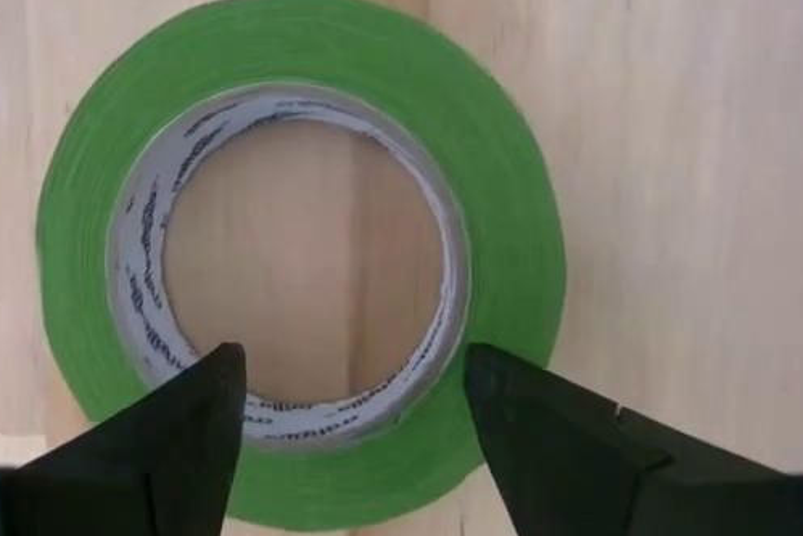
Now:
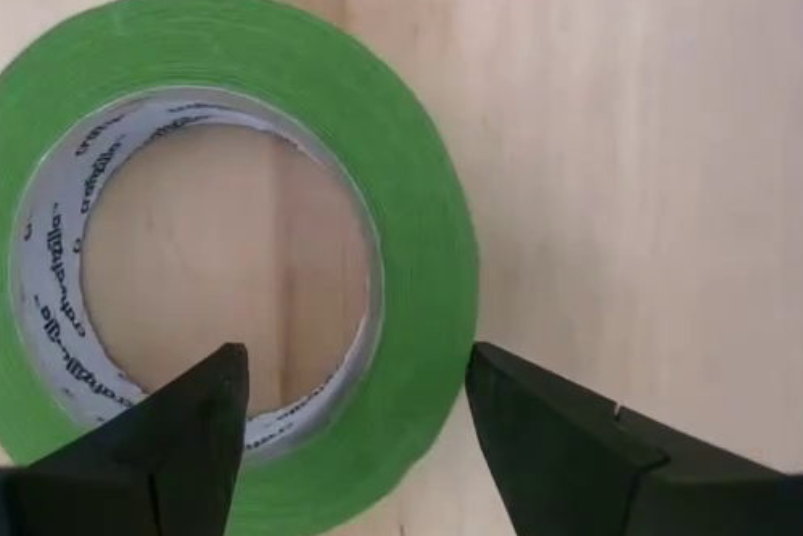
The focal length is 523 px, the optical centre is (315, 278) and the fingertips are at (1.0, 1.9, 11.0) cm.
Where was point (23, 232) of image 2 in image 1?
[126, 204]
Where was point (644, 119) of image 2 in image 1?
[725, 126]
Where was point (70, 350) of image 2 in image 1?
[150, 320]
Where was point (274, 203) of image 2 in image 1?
[353, 200]
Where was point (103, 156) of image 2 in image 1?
[202, 141]
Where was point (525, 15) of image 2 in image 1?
[610, 18]
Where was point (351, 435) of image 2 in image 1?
[419, 430]
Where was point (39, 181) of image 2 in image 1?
[146, 158]
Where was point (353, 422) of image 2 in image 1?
[422, 418]
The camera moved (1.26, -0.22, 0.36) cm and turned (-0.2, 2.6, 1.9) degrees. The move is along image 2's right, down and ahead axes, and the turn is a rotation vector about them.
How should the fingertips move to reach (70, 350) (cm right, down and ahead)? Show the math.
In image 1: (150, 320)
Lens distortion: small
With the camera's turn undone = (150, 320) rotated by (0.2, -2.6, -1.9) degrees = (125, 325)
Shift in x = 125 - 70 = 55 px
Pixels from centre = 125 - 315 = -190 px
Depth = (focal length * move right - pixels from centre * move ahead) / shift = (523 * 1.26 - (-190) * 0.36) / 55 = (658.98 - (-68.4)) / 55 = 727.38 / 55 = 13.2 cm
Right of the camera = (x - centre x) * depth / focal length = (70 - 315) * 13.2 / 523 = -6.2 cm
Down from the camera = (y - centre y) * depth / focal length = (350 - 278) * 13.2 / 523 = 1.8 cm
Offset = (right, down, depth) - fingertips = (-6.2, 1.8, 13.2) - (1.0, 1.9, 11.0) = (-7.2, -0.1, 2.2) cm
Is that point where the fingertips would close? no
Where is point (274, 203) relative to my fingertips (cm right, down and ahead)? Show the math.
In image 1: (353, 200)
Lens distortion: small
With the camera's turn undone = (353, 200) rotated by (0.2, -2.6, -1.9) degrees = (327, 197)
Shift in x = 327 - 274 = 53 px
Pixels from centre = 327 - 315 = 12 px
Depth = (focal length * move right - pixels from centre * move ahead) / shift = (523 * 1.26 - 12 * 0.36) / 53 = (658.98 - 4.32) / 53 = 654.66 / 53 = 12.4 cm
Right of the camera = (x - centre x) * depth / focal length = (274 - 315) * 12.4 / 523 = -1.0 cm
Down from the camera = (y - centre y) * depth / focal length = (203 - 278) * 12.4 / 523 = -1.8 cm
Offset = (right, down, depth) - fingertips = (-1.0, -1.8, 12.4) - (1.0, 1.9, 11.0) = (-2.0, -3.7, 1.4) cm
Is that point where the fingertips would close? no
